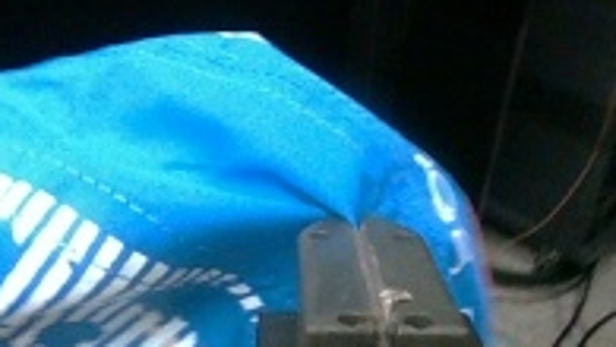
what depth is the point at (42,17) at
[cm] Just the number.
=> 108.0
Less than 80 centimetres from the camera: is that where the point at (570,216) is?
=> no
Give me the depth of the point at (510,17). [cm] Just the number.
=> 143.3
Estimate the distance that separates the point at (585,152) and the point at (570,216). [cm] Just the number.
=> 18.5
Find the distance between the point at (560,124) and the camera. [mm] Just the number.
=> 1477
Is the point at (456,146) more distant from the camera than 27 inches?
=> yes
